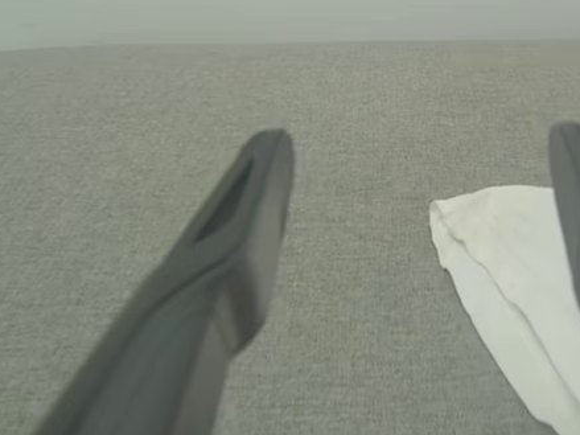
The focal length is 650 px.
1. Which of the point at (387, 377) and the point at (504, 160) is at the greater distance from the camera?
The point at (504, 160) is further away.
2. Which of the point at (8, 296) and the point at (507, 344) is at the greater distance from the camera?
The point at (8, 296) is further away.
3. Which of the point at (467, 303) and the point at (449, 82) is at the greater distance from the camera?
The point at (449, 82) is further away.
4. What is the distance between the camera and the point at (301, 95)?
Maybe 14.7 in.
